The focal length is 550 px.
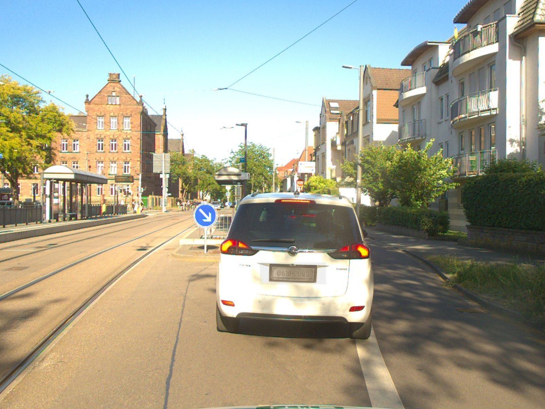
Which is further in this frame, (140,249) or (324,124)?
(324,124)

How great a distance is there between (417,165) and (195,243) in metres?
14.5

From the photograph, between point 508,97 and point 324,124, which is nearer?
point 508,97

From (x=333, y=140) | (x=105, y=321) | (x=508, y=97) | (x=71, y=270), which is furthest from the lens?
(x=333, y=140)

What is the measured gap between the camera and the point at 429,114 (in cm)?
3497

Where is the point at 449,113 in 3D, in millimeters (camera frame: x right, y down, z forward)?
(10140, -4989, 31559)

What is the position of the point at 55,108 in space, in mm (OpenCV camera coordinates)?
(-22067, -9274, 55727)

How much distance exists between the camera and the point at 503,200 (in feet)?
54.4

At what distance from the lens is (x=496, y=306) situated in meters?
8.62

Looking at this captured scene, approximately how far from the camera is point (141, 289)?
9739mm

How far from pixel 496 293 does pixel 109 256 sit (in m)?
10.4

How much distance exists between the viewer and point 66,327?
22.3 ft

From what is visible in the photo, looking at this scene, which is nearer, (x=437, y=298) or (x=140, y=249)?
(x=437, y=298)

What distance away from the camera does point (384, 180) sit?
115ft

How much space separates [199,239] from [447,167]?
16484mm

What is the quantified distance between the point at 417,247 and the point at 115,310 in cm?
1391

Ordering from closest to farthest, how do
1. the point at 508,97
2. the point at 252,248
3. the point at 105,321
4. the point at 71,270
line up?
the point at 252,248 → the point at 105,321 → the point at 71,270 → the point at 508,97

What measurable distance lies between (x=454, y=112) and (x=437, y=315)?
22.9 m

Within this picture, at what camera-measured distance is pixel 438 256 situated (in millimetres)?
14793

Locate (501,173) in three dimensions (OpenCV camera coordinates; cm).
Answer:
(723, -94, 1735)

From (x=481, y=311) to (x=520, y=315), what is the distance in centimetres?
72

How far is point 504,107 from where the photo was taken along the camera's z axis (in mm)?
25238

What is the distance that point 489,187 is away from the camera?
1746cm
